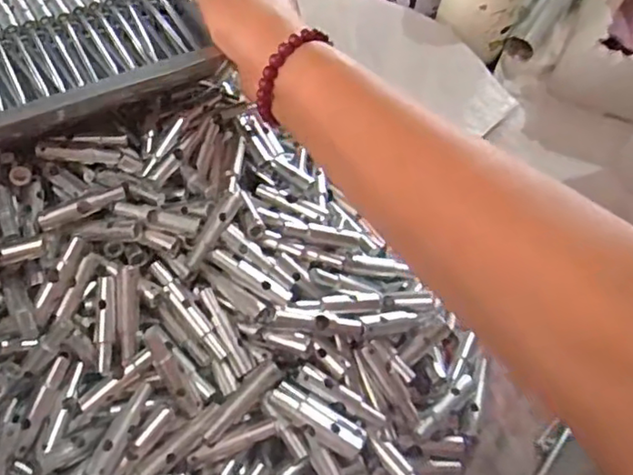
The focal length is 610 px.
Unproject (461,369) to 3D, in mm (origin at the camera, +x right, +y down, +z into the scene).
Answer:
(84, 76, 405)

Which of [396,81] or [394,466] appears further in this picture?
[396,81]

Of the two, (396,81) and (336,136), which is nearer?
(336,136)

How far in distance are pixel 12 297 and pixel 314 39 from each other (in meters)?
0.219

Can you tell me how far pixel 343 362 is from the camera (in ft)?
1.164

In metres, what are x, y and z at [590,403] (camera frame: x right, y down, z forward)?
(0.102, 0.060, 0.263)

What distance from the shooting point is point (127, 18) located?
423 millimetres

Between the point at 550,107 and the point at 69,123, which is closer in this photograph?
the point at 69,123

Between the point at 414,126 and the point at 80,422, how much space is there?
234mm

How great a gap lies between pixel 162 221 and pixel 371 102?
0.141 meters

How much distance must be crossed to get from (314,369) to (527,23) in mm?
414

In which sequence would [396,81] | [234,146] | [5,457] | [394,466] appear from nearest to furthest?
[5,457], [394,466], [234,146], [396,81]

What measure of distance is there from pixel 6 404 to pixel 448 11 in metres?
0.475

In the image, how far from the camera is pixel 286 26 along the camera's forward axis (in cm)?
33.4

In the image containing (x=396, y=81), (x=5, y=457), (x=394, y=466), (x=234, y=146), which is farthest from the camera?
(x=396, y=81)

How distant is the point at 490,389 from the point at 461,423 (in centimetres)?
3.0

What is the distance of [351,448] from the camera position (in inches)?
13.14

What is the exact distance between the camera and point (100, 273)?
0.352 meters

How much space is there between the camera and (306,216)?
0.401 m

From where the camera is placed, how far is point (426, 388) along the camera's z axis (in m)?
0.384

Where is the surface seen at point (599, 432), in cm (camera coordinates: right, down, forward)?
(10.6, 7.1, 26.7)

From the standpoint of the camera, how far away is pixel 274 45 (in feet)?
1.082

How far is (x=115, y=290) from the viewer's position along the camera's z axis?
1.112 feet
